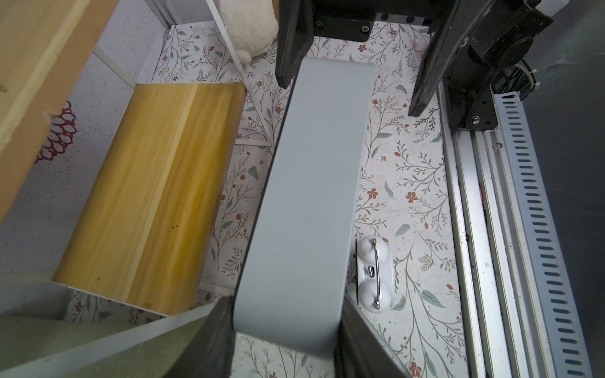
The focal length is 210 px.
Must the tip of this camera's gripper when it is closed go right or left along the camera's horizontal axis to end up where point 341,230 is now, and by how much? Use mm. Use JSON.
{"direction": "right", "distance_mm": 21}

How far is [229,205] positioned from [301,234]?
1.189 ft

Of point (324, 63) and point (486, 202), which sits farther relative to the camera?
point (486, 202)

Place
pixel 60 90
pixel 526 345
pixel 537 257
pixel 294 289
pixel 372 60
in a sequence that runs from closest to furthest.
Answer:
1. pixel 294 289
2. pixel 60 90
3. pixel 526 345
4. pixel 537 257
5. pixel 372 60

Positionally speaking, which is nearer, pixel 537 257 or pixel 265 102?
pixel 537 257

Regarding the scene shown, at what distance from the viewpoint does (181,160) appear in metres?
0.28

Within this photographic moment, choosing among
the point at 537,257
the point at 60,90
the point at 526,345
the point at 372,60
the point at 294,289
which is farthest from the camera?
the point at 372,60

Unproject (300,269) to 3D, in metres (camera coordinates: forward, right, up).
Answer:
(0.080, 0.005, -0.029)

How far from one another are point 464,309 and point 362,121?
0.38 metres

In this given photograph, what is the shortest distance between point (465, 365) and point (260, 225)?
0.39 m

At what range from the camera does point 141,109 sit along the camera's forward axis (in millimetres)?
319

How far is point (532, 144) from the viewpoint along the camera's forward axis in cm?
36.2

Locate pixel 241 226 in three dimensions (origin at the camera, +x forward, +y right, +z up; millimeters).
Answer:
(406, -90, -71)

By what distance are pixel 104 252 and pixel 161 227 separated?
0.255 ft

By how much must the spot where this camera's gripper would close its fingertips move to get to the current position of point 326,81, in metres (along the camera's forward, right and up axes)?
(0.006, 0.019, 0.098)

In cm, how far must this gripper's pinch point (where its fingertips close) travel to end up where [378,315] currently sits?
30.2

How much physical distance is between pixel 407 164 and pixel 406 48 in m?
0.26

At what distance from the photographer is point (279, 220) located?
0.09 meters

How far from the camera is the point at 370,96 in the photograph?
97 millimetres

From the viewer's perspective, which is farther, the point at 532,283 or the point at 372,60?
the point at 372,60

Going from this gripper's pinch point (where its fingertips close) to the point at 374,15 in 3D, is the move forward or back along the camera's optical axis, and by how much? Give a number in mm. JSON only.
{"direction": "forward", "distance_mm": 71}

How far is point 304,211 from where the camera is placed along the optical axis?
8.5 cm

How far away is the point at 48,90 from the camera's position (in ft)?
0.33

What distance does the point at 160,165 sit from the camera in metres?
0.28

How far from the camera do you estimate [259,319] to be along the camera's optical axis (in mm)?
78

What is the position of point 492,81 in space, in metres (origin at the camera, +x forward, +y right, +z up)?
(0.352, 0.342, 0.165)

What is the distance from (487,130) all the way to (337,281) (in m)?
0.47
